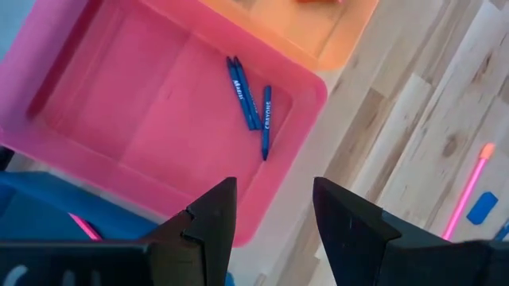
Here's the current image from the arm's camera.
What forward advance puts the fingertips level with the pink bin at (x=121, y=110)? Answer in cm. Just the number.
17.9
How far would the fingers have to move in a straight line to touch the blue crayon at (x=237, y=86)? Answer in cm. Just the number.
20.4
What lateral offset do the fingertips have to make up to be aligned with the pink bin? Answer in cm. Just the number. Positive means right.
-15.8
